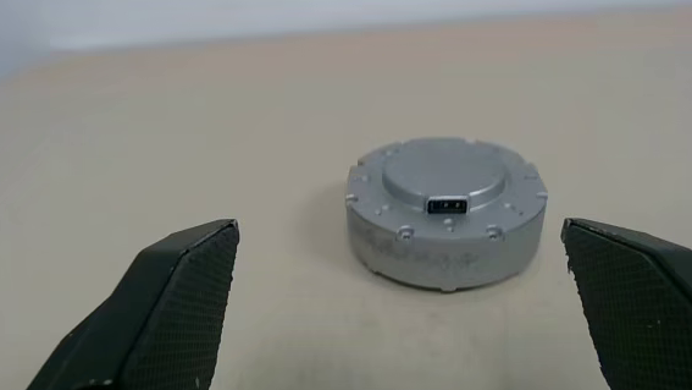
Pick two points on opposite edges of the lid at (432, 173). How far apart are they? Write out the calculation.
Physical size ~ 5.0 cm
Edge pixels: (382, 172), (506, 175)
Size in the image = sqrt((506 - 382)**2 + (175 - 172)**2) = 124 px
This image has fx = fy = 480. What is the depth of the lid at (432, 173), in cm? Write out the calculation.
Depth = focal length * physical size / size in the image = 480 * 5.0 / 124 = 19.4 cm
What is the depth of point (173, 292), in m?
0.068
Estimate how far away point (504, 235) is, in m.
0.175
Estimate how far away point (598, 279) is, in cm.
8.8
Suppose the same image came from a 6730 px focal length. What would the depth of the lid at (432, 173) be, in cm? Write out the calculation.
Depth = focal length * physical size / size in the image = 6730 * 5.0 / 124 = 271.4 cm
